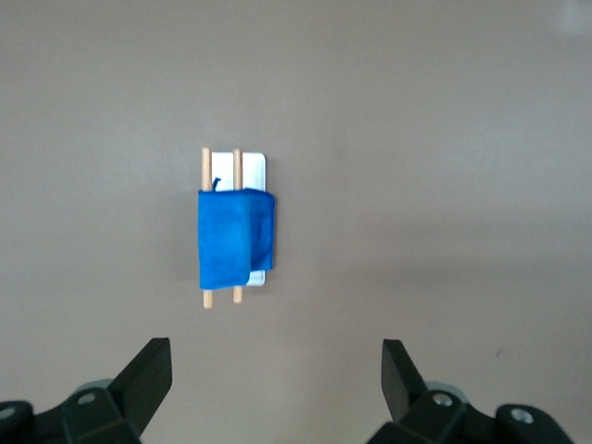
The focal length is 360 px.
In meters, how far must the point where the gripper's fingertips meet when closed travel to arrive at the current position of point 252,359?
0.57

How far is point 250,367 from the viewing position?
693mm

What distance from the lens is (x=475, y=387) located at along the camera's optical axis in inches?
26.91

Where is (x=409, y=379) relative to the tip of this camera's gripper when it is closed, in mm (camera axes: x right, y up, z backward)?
(47, 11, 47)

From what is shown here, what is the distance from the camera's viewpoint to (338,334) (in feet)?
2.23

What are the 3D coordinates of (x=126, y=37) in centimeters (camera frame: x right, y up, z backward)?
(-30.9, 33.7, -63.5)

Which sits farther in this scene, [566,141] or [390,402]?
[566,141]

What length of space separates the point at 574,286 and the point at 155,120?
829 mm

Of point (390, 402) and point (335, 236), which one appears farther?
point (335, 236)

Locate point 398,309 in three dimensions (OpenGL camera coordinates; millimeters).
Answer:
(186, -157, -672)

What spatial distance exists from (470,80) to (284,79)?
1.074 ft

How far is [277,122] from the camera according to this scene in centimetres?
64.3

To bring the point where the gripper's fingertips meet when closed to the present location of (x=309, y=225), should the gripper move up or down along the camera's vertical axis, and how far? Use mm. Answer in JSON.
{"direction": "up", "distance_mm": 64}

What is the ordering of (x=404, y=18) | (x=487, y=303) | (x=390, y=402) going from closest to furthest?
1. (x=390, y=402)
2. (x=404, y=18)
3. (x=487, y=303)

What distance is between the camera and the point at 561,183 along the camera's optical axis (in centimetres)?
63.9

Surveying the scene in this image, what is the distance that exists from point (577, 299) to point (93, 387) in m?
0.81

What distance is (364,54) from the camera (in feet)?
2.06

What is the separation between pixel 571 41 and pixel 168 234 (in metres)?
0.79

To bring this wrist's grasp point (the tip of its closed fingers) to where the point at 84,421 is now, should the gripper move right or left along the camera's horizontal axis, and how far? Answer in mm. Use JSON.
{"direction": "left", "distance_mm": 47}

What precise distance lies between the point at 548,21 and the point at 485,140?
0.22 metres

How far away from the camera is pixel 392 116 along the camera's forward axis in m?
0.64

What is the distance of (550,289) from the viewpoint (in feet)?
2.17

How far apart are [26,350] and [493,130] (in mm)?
979

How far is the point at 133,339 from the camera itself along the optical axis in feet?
2.28

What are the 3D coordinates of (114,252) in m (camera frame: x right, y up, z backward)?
(-0.351, -0.051, -0.678)

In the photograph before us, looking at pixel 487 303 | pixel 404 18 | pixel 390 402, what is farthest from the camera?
pixel 487 303
